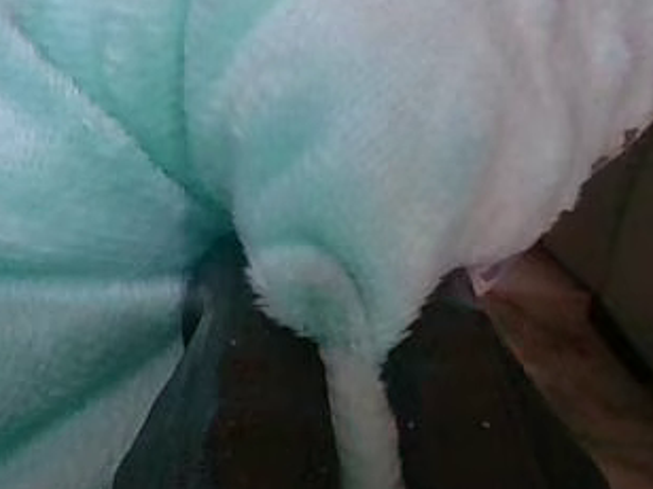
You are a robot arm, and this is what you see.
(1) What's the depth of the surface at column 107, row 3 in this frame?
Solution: 8.4 centimeters.
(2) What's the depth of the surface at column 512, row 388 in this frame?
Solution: 6.7 centimeters.
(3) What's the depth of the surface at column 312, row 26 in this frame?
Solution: 7.4 centimeters.
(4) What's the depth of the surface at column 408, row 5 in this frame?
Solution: 7.5 centimeters.
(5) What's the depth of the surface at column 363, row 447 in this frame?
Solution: 6.7 centimeters.
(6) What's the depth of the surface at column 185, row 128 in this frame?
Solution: 8.4 centimeters.
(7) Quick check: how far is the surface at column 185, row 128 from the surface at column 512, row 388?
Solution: 4.0 centimeters.
